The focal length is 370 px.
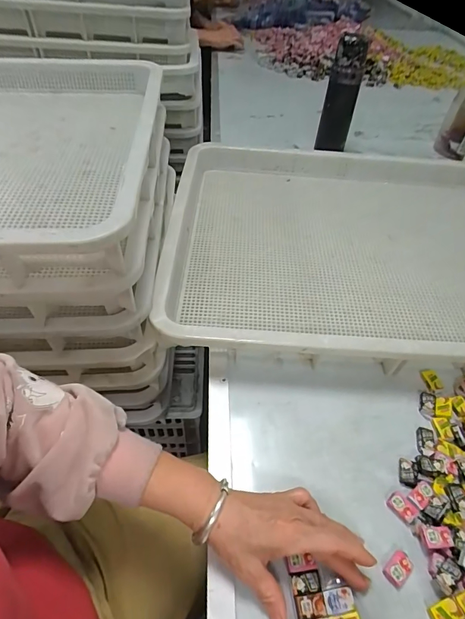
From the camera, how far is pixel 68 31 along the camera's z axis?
736mm

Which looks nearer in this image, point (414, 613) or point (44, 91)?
point (414, 613)

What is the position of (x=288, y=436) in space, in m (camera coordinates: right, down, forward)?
(0.064, 0.145, 0.419)

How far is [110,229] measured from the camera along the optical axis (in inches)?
12.96

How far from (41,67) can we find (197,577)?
0.797 m

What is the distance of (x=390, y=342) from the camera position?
427 mm

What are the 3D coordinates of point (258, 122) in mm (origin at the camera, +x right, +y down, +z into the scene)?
(73, -530, 1041)

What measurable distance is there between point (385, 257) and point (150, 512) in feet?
1.634

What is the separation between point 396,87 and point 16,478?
1532mm

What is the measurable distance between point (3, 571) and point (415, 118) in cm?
130.5

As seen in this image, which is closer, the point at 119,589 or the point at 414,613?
the point at 414,613

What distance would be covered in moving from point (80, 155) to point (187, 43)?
20.25 inches

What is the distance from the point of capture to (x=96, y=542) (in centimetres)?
38.8

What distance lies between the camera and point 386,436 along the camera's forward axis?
1.396 ft

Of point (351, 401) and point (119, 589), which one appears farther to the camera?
point (351, 401)

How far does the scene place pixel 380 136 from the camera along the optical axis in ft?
3.241

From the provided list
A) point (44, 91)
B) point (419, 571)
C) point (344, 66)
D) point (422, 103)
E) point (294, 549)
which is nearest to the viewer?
point (294, 549)

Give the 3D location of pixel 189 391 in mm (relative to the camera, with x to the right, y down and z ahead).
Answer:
(-82, 157, 700)

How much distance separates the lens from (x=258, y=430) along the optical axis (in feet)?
1.386

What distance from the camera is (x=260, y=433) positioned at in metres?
0.420

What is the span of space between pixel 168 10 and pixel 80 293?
71.4 centimetres

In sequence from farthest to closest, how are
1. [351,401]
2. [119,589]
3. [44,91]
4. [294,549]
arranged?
[44,91]
[351,401]
[119,589]
[294,549]

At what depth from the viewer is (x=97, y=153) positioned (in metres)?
0.491
